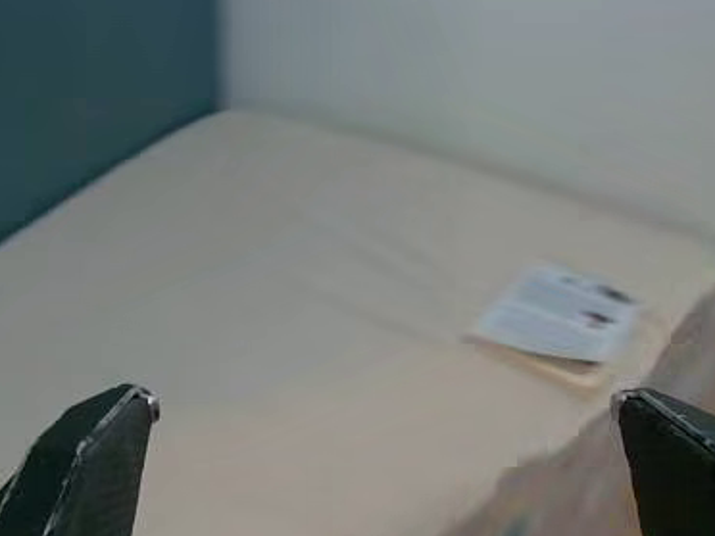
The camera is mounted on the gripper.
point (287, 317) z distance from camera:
83.9 centimeters
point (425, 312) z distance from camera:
86.8 centimeters
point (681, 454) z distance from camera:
9.2 centimeters
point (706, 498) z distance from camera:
8.6 centimeters
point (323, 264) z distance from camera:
92.0 centimeters
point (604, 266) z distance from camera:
96.4 centimeters
